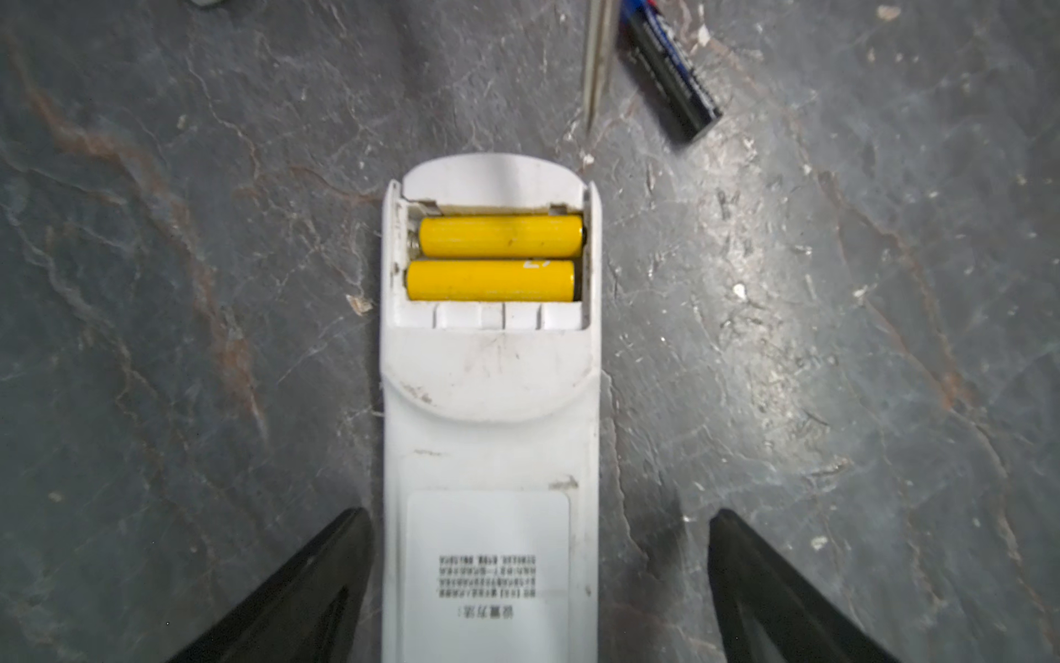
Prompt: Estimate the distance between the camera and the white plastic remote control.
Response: about 92 mm

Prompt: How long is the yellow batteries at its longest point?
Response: about 42 mm

